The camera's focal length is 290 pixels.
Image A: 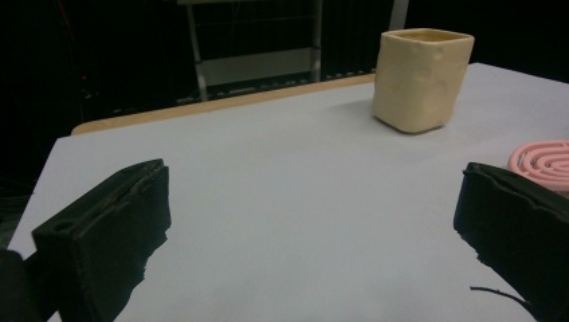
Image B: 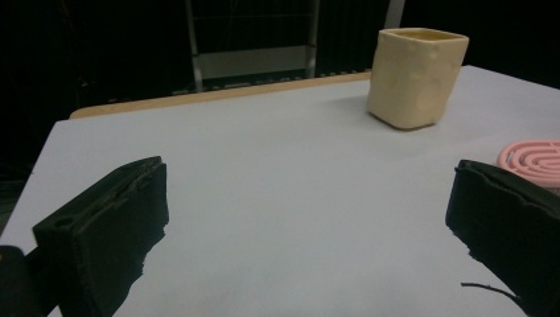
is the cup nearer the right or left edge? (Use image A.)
Right.
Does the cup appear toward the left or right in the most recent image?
Right.
